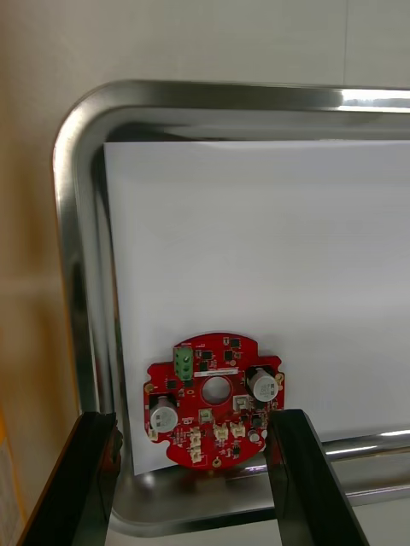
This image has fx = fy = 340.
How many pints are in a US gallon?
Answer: There are eight pints in a US gallon.
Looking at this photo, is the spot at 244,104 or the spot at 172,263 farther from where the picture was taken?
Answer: The spot at 172,263
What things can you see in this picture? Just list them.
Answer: Circuit board, metal tray, white paper, gripper fingers
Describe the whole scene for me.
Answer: A shiny metal tray with rounded corners sits on a pale surface, lined with a white sheet. A red circuit board with a green connector and two silver cylindrical parts lies near the bottom of the view. Two dark gripper fingers reach in from the lower edge, one on each side of the board.
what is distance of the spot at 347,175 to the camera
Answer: 19.9 cm
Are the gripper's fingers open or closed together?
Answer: Open
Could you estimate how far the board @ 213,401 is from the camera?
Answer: 21.5 cm
